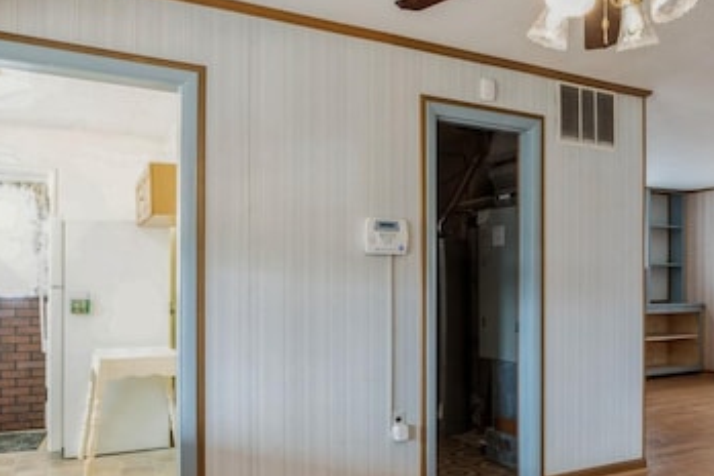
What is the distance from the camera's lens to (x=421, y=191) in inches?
137

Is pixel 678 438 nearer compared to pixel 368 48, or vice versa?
pixel 368 48

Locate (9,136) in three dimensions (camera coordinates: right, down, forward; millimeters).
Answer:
(-2525, -725, 5430)

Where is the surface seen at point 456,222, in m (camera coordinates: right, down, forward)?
(0.84, -0.12, 5.33)

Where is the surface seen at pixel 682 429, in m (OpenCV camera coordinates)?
(2.78, 1.64, 5.10)

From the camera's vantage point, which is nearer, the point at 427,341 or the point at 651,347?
the point at 427,341

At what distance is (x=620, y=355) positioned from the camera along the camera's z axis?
395 cm

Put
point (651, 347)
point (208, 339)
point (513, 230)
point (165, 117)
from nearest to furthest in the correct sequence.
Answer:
point (208, 339), point (513, 230), point (165, 117), point (651, 347)

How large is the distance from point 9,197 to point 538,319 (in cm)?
451

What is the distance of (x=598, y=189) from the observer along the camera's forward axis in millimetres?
3953

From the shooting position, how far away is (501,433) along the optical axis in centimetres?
424

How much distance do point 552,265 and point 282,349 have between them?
169 centimetres

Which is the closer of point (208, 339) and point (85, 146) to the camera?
point (208, 339)

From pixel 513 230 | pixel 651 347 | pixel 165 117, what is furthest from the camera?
pixel 651 347

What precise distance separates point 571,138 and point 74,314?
369cm

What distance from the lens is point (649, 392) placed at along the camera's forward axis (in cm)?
690

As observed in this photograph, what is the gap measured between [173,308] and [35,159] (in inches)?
60.3

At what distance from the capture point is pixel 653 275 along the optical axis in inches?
339

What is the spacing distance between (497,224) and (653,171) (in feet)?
12.3

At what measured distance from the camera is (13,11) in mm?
2864

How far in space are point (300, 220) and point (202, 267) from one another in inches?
19.8

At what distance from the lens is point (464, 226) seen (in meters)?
5.23

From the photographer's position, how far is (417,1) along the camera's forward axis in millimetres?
2301
